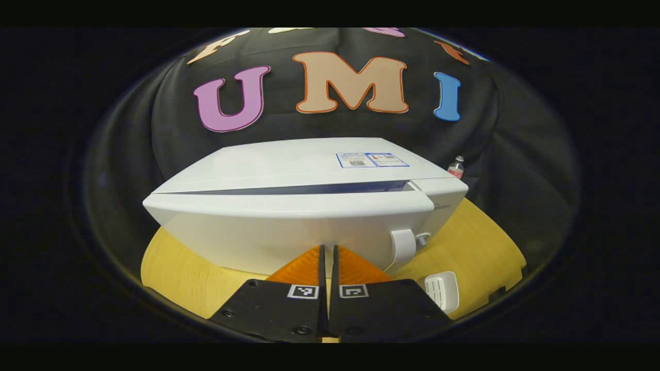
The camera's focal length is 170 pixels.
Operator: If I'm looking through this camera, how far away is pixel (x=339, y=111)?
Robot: Its depth is about 430 millimeters.
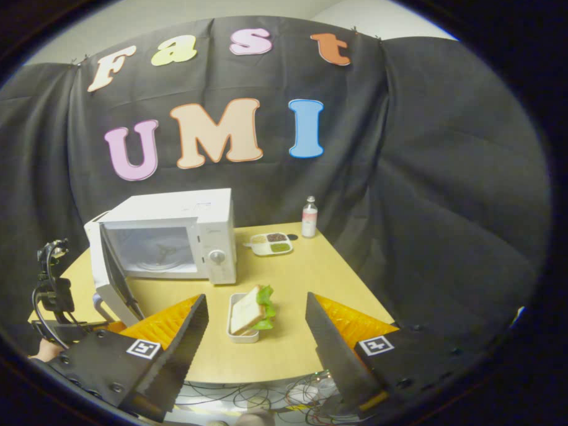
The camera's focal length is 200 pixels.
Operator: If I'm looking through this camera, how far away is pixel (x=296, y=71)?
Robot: Its depth is about 662 millimeters.
